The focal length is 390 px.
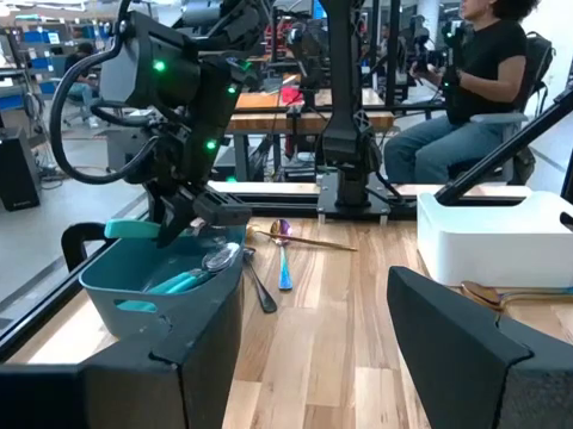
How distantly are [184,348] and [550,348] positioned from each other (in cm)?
5.9

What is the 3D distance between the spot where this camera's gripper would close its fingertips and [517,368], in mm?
58

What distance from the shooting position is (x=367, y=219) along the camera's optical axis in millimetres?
686

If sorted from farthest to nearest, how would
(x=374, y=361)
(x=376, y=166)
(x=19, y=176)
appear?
(x=19, y=176), (x=376, y=166), (x=374, y=361)

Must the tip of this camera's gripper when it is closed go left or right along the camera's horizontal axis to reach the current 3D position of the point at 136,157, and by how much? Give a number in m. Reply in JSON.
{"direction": "left", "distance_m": 0.146}

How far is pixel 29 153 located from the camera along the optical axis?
10.351 feet

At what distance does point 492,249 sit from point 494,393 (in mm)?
455

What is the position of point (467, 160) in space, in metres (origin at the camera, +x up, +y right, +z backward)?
(0.234, 0.781, -1.665)

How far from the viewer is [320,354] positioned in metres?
0.40

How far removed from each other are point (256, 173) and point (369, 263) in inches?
62.25

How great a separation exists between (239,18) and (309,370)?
1.131 feet

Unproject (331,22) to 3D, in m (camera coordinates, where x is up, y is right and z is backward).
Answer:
(0.279, 0.065, -0.559)

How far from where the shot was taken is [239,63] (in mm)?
376

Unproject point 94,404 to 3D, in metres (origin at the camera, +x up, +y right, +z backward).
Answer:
(-0.018, -0.018, -0.035)

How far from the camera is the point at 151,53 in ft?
1.04

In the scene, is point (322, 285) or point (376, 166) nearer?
point (322, 285)

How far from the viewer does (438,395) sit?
7.9cm

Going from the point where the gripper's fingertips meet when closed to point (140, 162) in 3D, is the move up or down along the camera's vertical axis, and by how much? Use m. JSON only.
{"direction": "up", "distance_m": 0.067}

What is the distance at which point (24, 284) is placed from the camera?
2.11 metres

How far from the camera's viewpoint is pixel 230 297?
0.09 m

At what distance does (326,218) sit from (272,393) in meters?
0.39

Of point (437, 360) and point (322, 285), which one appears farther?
point (322, 285)

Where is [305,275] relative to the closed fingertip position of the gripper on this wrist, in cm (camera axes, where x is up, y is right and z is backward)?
(-6.6, 1.6, -42.9)

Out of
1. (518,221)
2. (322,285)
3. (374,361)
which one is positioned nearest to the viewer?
(374,361)

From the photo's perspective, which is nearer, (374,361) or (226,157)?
(374,361)

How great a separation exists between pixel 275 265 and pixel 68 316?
0.27 metres

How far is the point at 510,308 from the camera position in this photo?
1.496ft
